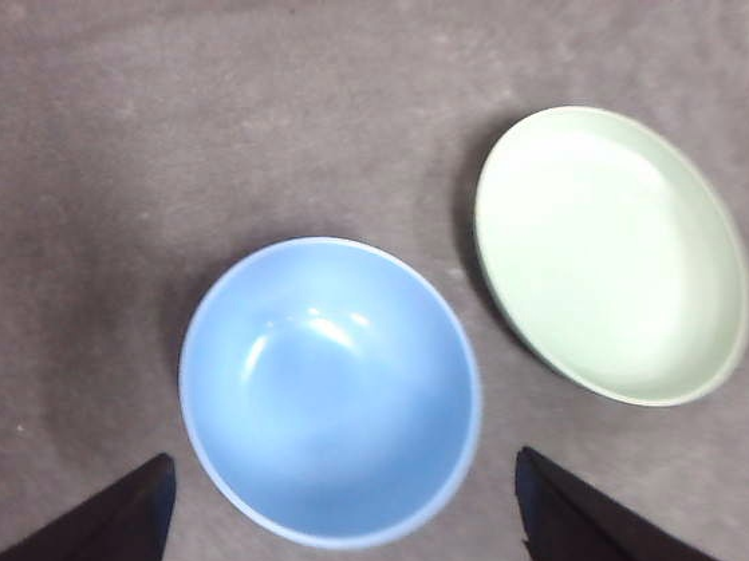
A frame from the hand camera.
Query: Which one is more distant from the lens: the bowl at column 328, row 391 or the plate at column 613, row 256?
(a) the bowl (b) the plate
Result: b
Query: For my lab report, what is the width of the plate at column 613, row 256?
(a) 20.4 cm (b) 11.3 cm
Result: a
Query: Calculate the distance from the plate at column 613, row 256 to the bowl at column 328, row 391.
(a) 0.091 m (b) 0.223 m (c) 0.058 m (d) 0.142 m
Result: b
